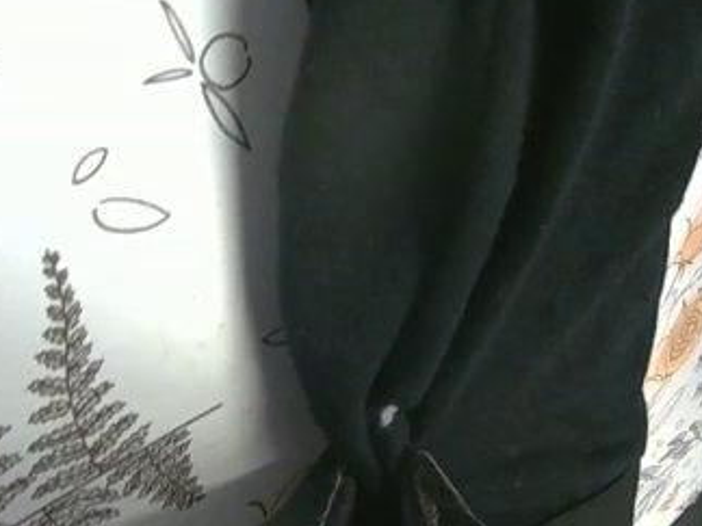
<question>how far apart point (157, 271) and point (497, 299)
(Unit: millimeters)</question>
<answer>53 millimetres</answer>
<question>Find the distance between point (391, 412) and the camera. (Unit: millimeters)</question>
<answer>124 millimetres</answer>
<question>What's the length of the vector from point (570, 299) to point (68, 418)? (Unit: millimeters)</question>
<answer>87 millimetres</answer>
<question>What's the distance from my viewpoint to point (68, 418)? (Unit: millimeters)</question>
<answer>104 millimetres</answer>
